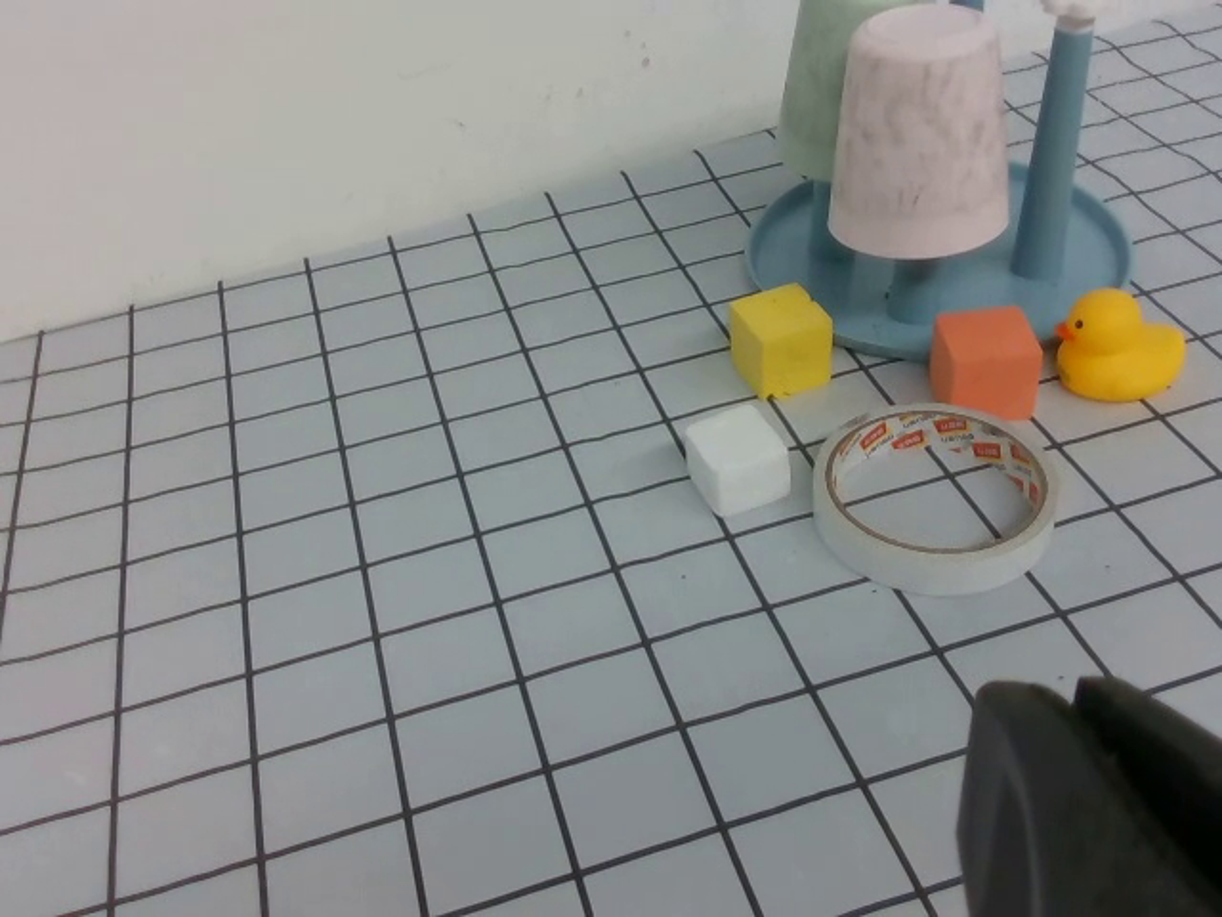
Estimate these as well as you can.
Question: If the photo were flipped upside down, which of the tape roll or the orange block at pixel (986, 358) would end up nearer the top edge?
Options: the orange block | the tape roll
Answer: the tape roll

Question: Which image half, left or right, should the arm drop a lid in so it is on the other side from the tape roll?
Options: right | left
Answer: left

